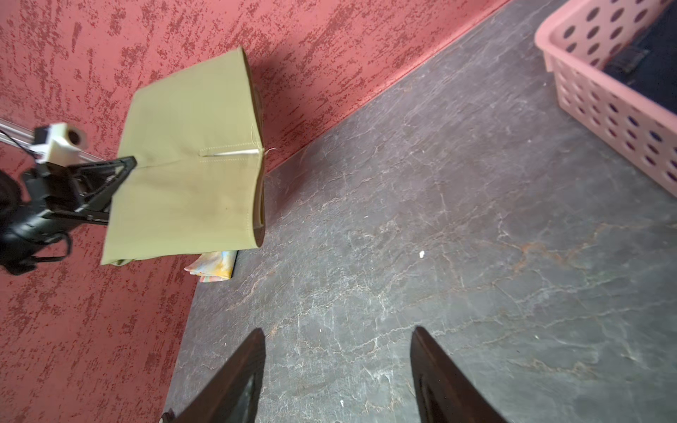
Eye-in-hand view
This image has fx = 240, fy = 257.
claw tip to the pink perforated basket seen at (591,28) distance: 0.28 meters.
